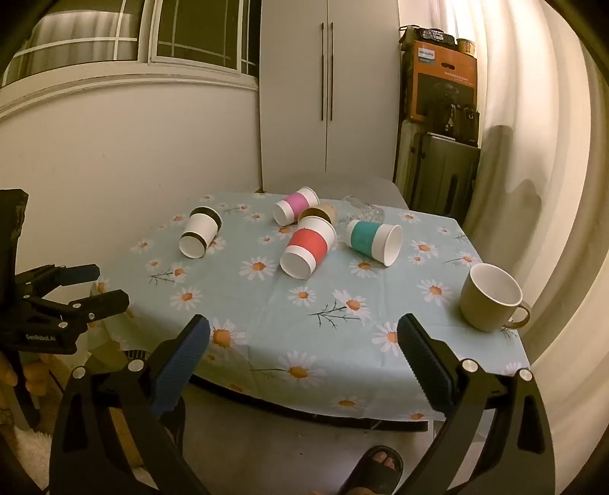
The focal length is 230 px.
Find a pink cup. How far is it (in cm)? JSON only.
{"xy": [286, 210], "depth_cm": 49.2}
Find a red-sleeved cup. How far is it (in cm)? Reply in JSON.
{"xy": [314, 238], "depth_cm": 36.6}
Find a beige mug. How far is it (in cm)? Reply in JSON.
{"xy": [489, 312], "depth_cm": 23.1}
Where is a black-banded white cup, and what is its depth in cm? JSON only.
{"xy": [204, 224], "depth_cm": 42.0}
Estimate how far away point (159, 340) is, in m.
0.32
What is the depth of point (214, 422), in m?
0.49
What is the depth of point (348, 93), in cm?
129.2
